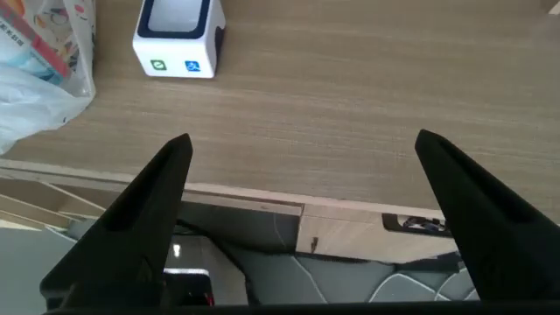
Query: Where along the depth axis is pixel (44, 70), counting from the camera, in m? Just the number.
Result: 0.339
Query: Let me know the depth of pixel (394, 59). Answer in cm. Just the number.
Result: 43.4
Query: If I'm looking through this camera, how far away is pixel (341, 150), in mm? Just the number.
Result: 363
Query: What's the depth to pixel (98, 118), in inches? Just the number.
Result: 14.8
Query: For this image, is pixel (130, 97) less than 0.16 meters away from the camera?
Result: No
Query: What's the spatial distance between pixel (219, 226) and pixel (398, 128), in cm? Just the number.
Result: 78.1
